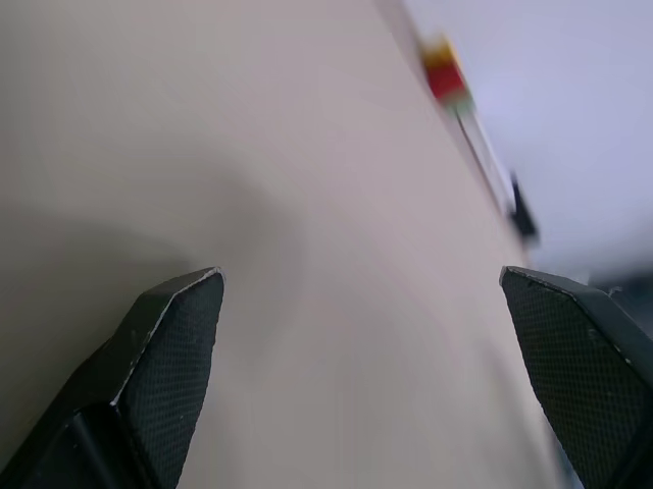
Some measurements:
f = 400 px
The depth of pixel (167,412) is 67 mm.
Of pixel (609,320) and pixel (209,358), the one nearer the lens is pixel (609,320).
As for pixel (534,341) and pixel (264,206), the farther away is pixel (264,206).
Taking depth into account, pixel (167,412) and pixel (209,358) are 20 mm apart.
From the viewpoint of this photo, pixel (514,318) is 93 mm away.
